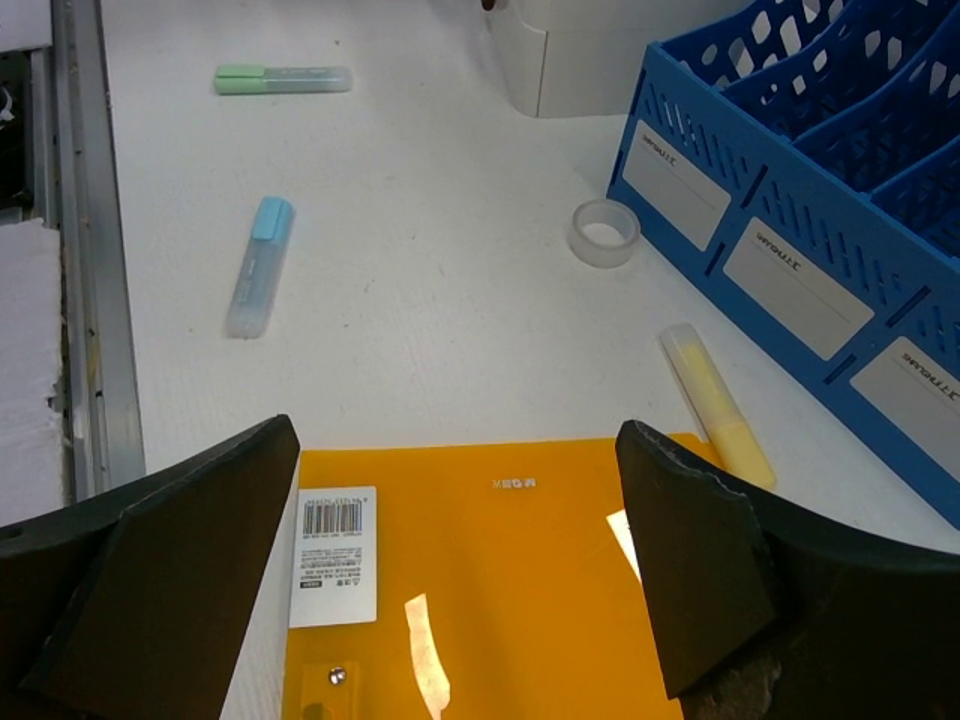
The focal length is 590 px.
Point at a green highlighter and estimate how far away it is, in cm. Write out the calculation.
Pixel: (234, 78)
Endpoints: (215, 79), (351, 79)
Span in the image = 351 - 215 = 136 px
Real span ≈ 11.8 cm
Depth = focal length × real span / span in the image = 590 × 11.8 / 136 = 51.2 cm
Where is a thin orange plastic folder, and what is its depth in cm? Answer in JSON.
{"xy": [512, 611], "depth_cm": 30.0}
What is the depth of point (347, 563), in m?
0.302
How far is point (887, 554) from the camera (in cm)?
6.8
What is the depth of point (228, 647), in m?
0.112
